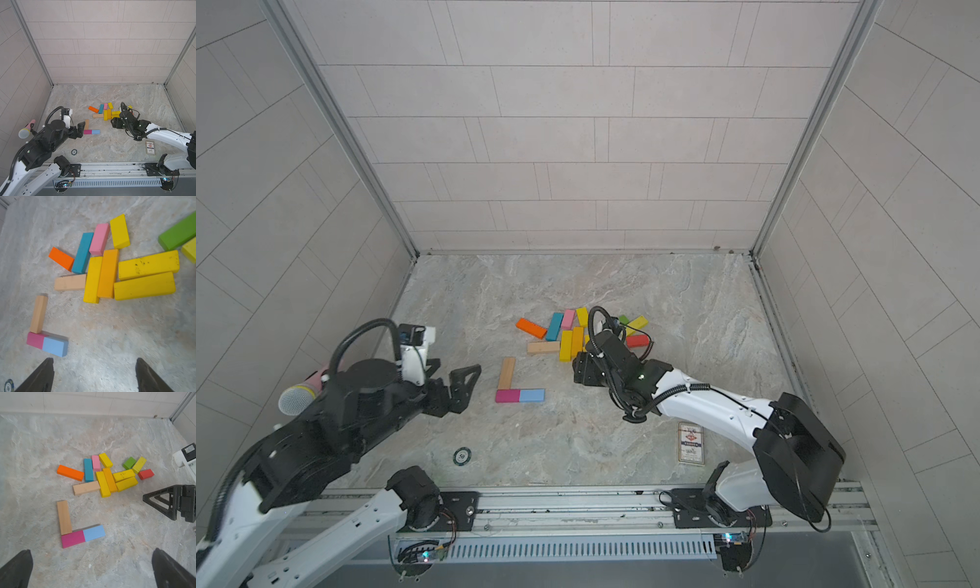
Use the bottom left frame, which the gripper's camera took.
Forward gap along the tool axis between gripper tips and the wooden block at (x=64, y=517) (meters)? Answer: 0.215 m ahead.
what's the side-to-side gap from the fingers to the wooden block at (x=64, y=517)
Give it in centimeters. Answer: About 7.7 cm to the left.
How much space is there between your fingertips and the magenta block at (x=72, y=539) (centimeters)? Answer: approx 26.2 cm
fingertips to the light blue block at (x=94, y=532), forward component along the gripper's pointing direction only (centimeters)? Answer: 19.6 cm from the fingertips.
